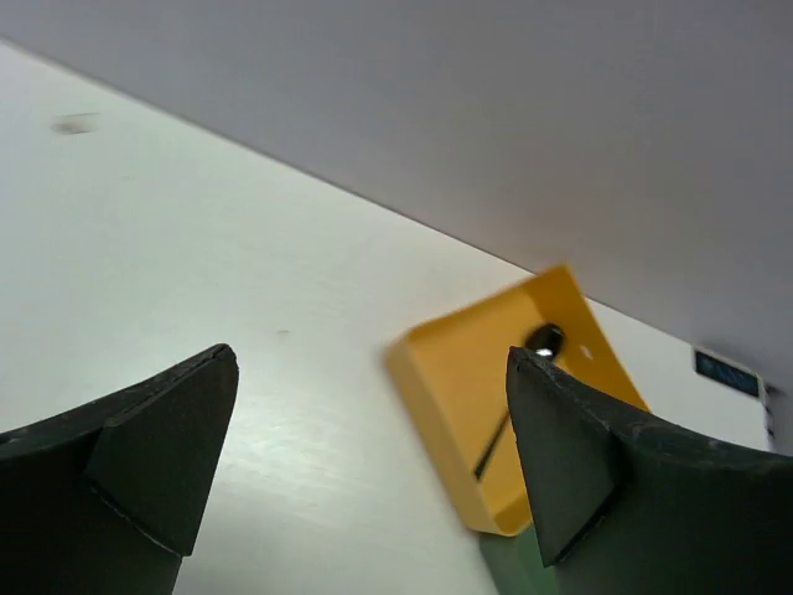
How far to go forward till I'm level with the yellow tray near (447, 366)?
16.9 cm in the pointing direction.
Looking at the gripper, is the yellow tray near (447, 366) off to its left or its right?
Right, I think.
